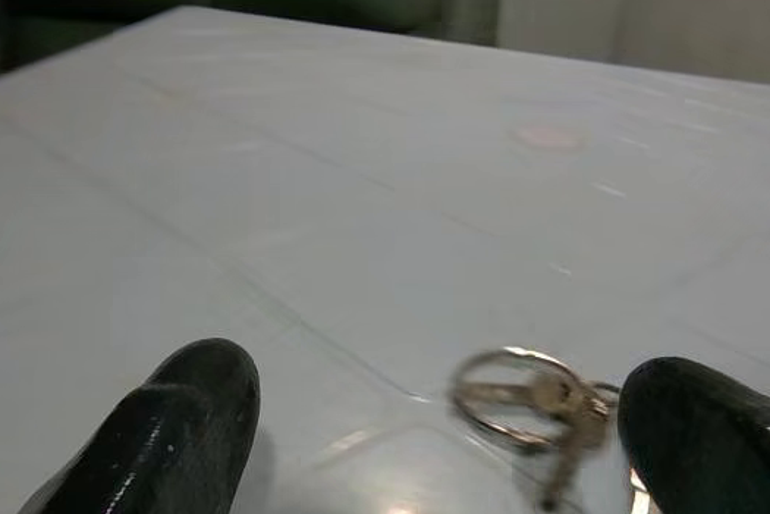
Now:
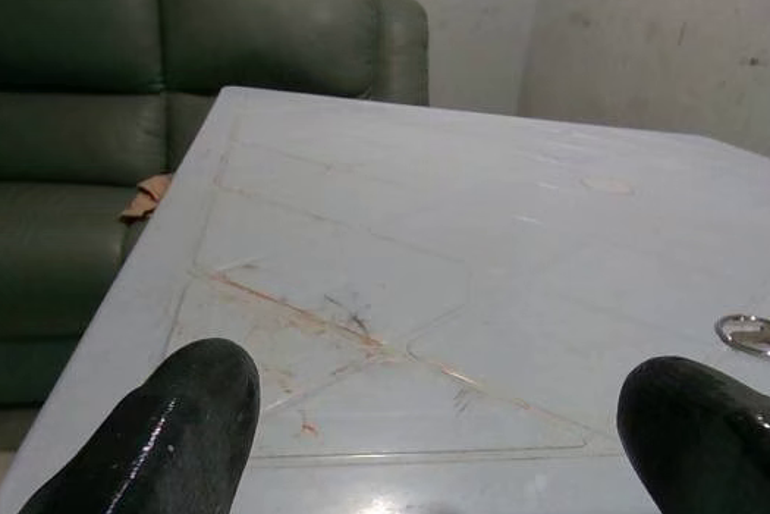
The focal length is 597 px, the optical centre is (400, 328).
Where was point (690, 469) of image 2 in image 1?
on the gripper
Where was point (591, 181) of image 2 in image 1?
[536, 128]
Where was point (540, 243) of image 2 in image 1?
[322, 198]
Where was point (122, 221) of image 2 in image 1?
hidden
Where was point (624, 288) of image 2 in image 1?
[356, 274]
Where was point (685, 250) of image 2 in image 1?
[556, 227]
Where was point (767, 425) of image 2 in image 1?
on the gripper
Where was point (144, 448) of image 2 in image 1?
on the gripper
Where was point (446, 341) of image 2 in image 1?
out of view
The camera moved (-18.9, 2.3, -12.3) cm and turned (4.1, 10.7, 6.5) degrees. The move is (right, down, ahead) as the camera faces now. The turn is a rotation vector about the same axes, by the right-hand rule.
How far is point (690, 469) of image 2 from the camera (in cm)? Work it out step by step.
Match in image 1: it moves with the camera, so can't triangulate
Estimated depth ~ 8.4 cm
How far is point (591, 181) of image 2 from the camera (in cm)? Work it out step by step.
Match in image 1: (536, 128)
Lens distortion: small
With the camera's turn undone = (536, 128) rotated by (-4.1, -10.7, -6.5) degrees = (401, 171)
Shift in x = 401 - 591 = -190 px
Pixels from centre = 401 - 400 = 1 px
Depth = (focal length * move right - pixels from centre * move ahead) / shift = (597 * (-18.9) - 1 * (-12.3)) / (-190) = (-11283.3 - (-12.3)) / (-190) = -11271 / (-190) = 59.3 cm
